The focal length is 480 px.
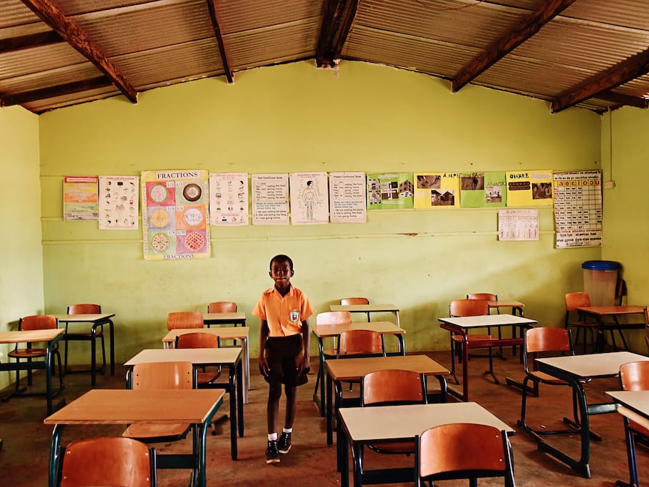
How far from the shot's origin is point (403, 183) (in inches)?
260

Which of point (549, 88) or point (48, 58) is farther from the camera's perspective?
point (549, 88)

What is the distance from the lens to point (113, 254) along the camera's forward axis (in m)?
6.24

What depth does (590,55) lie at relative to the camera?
517 cm

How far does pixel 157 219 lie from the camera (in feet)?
20.6

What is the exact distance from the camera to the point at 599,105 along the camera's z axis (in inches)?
260

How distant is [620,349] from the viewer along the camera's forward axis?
6.27m

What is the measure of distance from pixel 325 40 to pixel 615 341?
546cm

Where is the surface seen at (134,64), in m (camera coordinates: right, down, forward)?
(-2.17, -2.04, 5.46)

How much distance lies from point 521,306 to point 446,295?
1.08m

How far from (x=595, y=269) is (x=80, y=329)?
271 inches

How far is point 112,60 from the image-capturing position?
5208 millimetres

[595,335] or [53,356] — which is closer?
[53,356]

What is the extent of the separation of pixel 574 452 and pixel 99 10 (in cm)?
518

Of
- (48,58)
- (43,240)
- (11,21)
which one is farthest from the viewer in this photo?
(43,240)

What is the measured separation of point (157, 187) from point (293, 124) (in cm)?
200

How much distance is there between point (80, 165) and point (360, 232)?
3.78 meters

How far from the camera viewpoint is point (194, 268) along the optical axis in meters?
6.34

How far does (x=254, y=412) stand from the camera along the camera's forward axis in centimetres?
445

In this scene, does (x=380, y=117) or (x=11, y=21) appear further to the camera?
(x=380, y=117)

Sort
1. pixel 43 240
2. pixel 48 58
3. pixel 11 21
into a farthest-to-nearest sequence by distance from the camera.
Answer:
pixel 43 240, pixel 48 58, pixel 11 21

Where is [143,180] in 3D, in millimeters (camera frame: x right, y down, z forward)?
(-2377, -833, 6273)

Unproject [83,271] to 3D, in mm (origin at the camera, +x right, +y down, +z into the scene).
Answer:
(-3132, 362, 6205)
